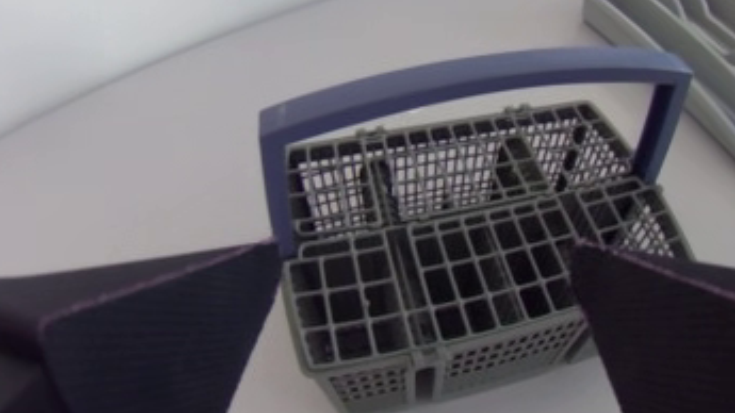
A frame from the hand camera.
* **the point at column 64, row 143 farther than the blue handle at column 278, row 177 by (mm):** 291
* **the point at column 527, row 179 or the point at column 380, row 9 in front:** point at column 527, row 179
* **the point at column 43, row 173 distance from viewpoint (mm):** 466
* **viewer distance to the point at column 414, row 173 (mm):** 290
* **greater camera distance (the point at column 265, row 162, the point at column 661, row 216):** point at column 661, row 216
